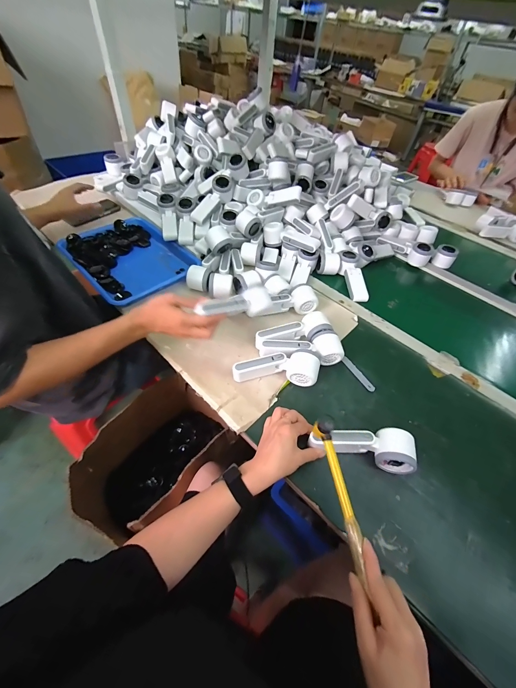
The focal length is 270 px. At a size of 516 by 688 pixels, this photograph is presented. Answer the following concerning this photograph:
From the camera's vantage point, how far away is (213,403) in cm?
50.1

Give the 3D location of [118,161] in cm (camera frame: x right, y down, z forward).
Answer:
(-48.8, -63.8, 95.5)

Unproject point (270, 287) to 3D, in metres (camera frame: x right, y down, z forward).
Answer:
(0.031, -0.136, 0.658)

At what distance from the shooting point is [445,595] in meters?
0.354

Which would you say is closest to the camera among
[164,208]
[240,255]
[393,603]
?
[393,603]

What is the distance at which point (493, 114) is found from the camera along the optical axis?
118.3 cm

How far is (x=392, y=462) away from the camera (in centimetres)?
42.9

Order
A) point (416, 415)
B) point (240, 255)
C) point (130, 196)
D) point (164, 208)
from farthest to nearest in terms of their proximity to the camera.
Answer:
point (130, 196) → point (164, 208) → point (240, 255) → point (416, 415)

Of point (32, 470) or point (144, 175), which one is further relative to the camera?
point (32, 470)

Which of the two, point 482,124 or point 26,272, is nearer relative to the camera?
point 26,272

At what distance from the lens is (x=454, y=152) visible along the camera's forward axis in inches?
52.55

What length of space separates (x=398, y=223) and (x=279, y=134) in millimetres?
493

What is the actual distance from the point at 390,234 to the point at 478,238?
388 mm

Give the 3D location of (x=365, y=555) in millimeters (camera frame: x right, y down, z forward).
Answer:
(128, 253, 326)

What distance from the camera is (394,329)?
65.2 cm

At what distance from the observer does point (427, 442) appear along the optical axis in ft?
1.606

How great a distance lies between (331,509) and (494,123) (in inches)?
67.32

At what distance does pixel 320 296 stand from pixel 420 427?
361 mm

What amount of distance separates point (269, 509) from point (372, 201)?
3.607ft

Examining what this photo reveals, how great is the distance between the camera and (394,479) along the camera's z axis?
0.445 meters

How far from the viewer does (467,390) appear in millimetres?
564

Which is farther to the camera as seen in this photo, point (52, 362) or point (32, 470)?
point (32, 470)

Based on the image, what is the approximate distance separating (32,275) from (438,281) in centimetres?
102.4
